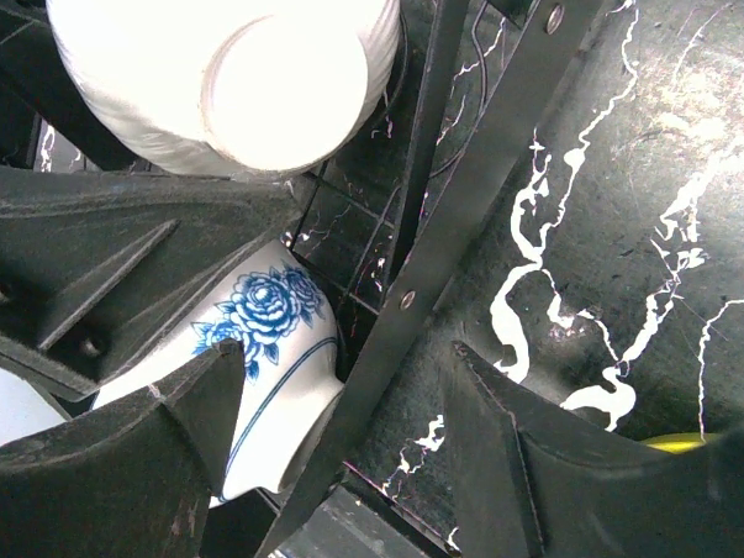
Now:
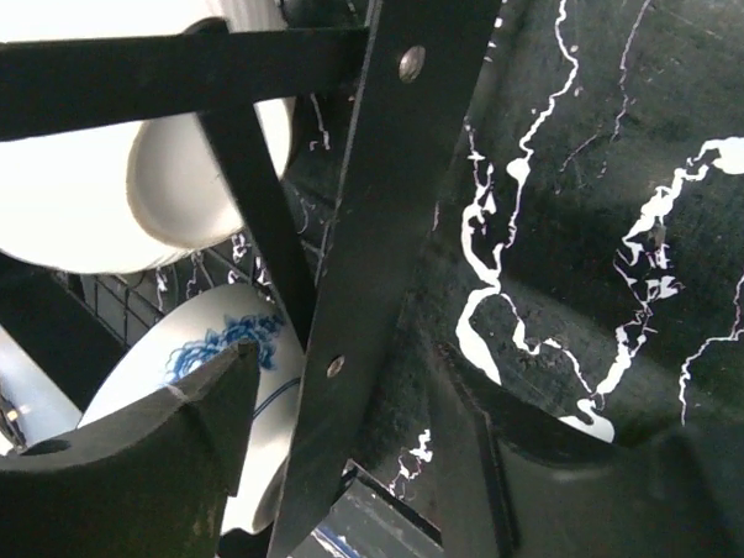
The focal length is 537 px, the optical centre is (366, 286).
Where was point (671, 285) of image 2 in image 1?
[699, 256]
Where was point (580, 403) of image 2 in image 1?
[606, 371]
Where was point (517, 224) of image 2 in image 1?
[566, 205]
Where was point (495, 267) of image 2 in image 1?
[540, 244]
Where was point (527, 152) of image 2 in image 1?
[584, 144]
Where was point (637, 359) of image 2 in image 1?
[663, 325]
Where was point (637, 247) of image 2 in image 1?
[672, 224]
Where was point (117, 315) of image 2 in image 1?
hidden
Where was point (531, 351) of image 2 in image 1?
[563, 323]
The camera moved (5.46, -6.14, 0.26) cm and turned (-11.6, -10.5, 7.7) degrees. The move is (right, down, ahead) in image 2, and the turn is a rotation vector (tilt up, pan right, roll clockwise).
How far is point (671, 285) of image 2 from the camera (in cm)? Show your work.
Match in image 1: (699, 256)
Lens distortion: small
Corrected for the turn = (699, 256) rotated by (11.6, 10.5, -7.7) degrees = (858, 69)
Shift in y = 69 - 285 = -216 px
Pixels from centre = 69 - 286 = -217 px
Depth = (focal length * move down - pixels from centre * move ahead) / shift = (537 * (-6.14) - (-217) * 0.26) / (-216) = (-3297.18 - (-56.42)) / (-216) = -3240.76 / (-216) = 15.0 cm
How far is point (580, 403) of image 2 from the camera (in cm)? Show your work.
Match in image 1: (606, 371)
Lens distortion: small
Corrected for the turn = (606, 371) rotated by (11.6, 10.5, -7.7) degrees = (737, 221)
Shift in y = 221 - 403 = -182 px
Pixels from centre = 221 - 286 = -65 px
Depth = (focal length * move down - pixels from centre * move ahead) / shift = (537 * (-6.14) - (-65) * 0.26) / (-182) = (-3297.18 - (-16.9)) / (-182) = -3280.28 / (-182) = 18.0 cm
